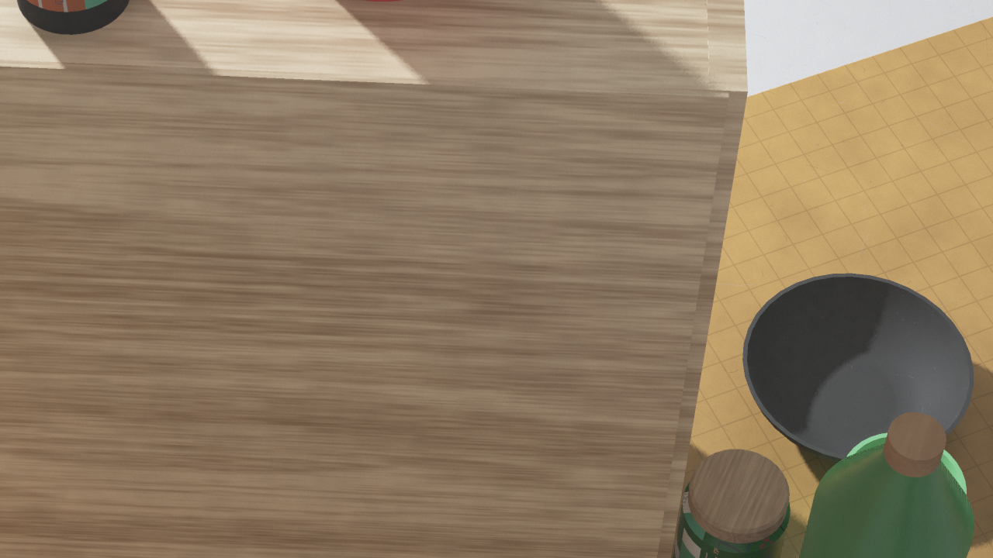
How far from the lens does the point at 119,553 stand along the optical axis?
1.417 m

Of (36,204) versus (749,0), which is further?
(749,0)

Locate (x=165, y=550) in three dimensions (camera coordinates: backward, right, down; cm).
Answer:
(-141.2, -19.4, 15.9)

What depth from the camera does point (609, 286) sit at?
1.196m

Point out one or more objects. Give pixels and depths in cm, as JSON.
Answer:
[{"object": "jar", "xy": [734, 508], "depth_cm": 144.9}]

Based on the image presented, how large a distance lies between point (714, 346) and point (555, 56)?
1.970 feet

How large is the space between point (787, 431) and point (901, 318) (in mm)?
140

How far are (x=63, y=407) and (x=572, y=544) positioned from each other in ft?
0.999

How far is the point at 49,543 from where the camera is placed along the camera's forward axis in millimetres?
1410

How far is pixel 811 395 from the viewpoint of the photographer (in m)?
1.635

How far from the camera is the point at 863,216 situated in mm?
1737

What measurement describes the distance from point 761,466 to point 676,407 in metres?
0.207

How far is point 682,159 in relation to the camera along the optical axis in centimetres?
111.7

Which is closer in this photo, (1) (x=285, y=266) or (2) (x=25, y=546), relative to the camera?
(1) (x=285, y=266)

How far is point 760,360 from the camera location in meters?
1.628

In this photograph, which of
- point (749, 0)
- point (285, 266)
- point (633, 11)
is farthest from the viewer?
point (749, 0)

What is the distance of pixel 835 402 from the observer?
1.632 meters

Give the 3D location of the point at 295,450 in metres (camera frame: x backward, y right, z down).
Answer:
(-1.323, -0.110, 0.094)
